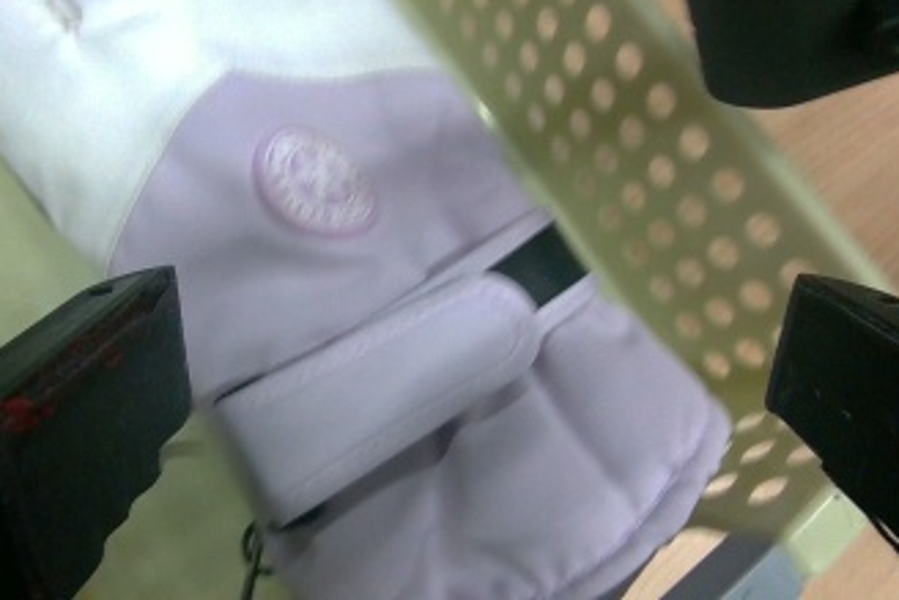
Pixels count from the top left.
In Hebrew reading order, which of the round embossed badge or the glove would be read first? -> the glove
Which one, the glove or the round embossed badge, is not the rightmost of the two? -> the round embossed badge
